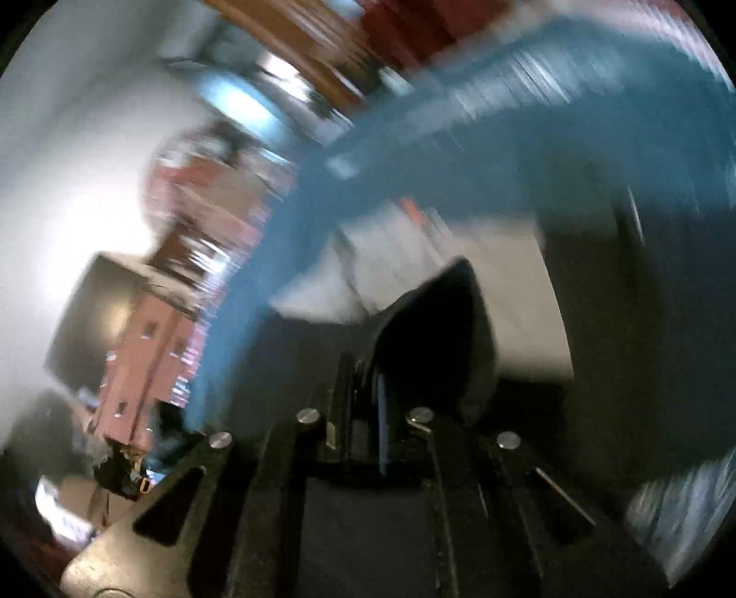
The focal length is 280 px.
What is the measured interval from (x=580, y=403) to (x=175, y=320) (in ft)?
5.232

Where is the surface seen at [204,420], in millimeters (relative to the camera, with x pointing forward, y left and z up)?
(511, 354, -285)

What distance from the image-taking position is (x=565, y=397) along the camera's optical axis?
149 millimetres

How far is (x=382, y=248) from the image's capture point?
381 millimetres

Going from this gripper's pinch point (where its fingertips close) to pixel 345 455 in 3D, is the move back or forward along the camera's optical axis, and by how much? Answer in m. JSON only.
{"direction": "back", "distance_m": 0.061}

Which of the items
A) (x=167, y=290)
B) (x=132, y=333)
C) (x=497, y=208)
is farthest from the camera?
(x=167, y=290)

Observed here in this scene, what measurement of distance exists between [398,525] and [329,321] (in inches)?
10.73

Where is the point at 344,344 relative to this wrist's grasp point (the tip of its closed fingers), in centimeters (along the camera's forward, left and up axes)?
(20.4, 2.3, -2.5)

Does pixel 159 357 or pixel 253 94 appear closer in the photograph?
pixel 159 357

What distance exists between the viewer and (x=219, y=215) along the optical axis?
1.600 meters

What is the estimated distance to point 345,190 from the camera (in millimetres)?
634

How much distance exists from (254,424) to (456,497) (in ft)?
1.368

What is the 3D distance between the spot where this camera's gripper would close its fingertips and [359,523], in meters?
0.157

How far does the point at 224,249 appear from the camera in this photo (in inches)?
67.55

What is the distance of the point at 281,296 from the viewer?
54.1 centimetres

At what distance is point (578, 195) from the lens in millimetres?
213

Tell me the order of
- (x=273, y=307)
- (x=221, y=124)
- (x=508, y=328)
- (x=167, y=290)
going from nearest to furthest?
(x=508, y=328)
(x=273, y=307)
(x=167, y=290)
(x=221, y=124)

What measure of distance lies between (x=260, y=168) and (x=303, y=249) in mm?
1673

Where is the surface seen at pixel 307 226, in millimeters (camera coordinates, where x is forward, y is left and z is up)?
(670, 137, 163)

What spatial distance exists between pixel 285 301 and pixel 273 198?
814 millimetres

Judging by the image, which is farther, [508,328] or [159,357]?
[159,357]

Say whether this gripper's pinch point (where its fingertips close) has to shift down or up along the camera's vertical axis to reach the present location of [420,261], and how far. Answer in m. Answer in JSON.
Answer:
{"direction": "up", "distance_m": 0.073}

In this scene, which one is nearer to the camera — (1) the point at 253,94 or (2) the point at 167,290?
(2) the point at 167,290

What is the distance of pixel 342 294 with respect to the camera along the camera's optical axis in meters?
0.399

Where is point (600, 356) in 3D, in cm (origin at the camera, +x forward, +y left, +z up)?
(14.3, -16.9, -4.5)

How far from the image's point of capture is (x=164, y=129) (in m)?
1.664

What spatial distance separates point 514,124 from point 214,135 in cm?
236.7
